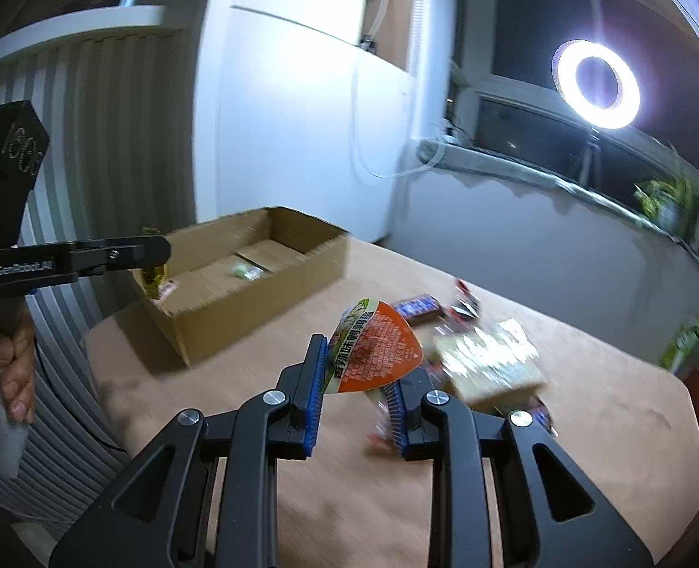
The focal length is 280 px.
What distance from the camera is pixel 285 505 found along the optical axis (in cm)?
13.7

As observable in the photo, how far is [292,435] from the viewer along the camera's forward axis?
2.73 inches

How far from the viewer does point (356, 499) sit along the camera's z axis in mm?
147

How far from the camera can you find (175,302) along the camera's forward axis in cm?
28.7

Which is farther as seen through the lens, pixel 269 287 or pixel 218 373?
pixel 269 287

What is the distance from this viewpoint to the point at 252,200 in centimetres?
42.3

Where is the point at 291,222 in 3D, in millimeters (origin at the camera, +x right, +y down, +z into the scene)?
(-90, -95, 425)

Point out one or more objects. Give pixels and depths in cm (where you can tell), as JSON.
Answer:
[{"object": "separate green pack", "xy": [688, 340]}, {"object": "orange-and-green sachet", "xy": [377, 354], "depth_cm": 9.1}]

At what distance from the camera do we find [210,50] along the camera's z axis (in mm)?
229

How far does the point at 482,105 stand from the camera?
3.822ft

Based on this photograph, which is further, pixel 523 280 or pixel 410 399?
pixel 523 280

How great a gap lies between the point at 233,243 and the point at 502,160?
27.40 inches

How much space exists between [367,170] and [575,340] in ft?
1.92

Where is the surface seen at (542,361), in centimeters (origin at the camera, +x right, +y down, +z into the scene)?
(23.2, 9.6, 27.2)

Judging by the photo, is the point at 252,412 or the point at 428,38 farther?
the point at 428,38

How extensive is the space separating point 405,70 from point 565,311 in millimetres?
860

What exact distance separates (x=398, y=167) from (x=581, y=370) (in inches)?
28.60

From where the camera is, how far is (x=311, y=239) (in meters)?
0.41
